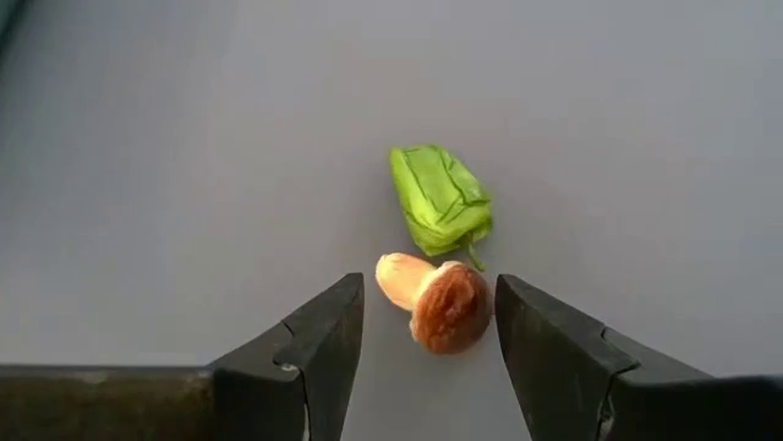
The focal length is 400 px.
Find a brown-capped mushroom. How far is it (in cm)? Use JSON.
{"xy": [442, 293], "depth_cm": 10.7}
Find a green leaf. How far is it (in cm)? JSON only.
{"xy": [444, 197], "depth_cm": 11.5}
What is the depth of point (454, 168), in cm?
12.1
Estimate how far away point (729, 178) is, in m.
0.131
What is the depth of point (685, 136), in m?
0.136
